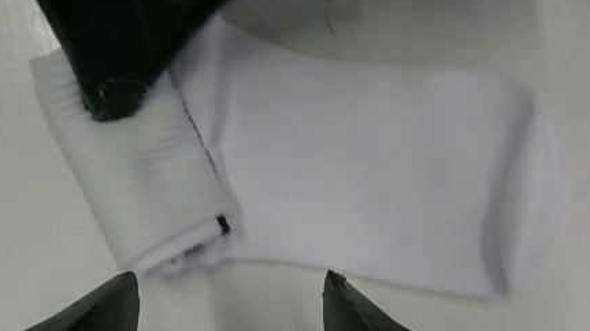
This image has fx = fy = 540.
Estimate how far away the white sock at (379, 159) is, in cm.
20.0
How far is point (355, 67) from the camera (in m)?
0.20
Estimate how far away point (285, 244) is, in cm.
20.8
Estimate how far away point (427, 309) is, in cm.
21.4
